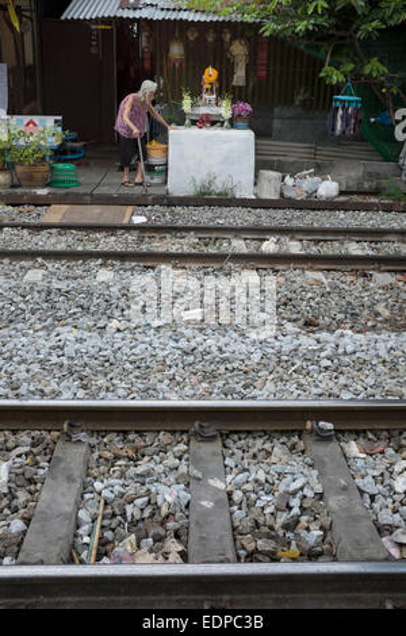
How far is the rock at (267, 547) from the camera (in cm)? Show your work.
Endpoints: (256, 547), (277, 547)
True size ≈ 9.7 cm
Apparent size = 277 - 256 = 21 px
Focal length ≈ 630 px
Distance from the camera = focal length × true size / apparent size = 630 × 9.7 / 21 = 291.0 cm
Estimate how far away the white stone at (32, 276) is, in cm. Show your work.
Endpoints: (24, 276), (43, 276)
True size ≈ 19.5 cm
Apparent size = 43 - 24 = 19 px
Distance from the camera = focal length × true size / apparent size = 630 × 19.5 / 19 = 646.6 cm
